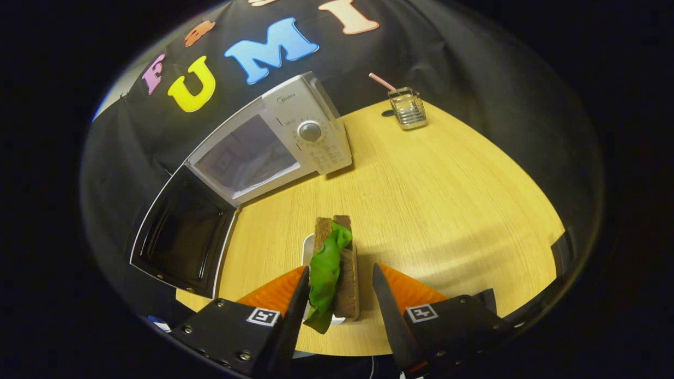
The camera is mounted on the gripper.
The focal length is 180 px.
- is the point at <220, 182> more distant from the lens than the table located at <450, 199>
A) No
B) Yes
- B)
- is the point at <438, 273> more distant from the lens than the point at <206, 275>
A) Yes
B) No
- B)
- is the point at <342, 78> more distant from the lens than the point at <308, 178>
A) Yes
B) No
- A)
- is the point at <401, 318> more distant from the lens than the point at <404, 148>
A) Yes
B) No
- B)
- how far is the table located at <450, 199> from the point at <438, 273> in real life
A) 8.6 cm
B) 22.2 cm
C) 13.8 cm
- C)
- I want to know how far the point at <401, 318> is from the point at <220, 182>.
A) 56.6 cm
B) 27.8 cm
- A)
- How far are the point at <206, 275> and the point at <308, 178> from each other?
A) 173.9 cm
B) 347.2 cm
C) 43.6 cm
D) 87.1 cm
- C)
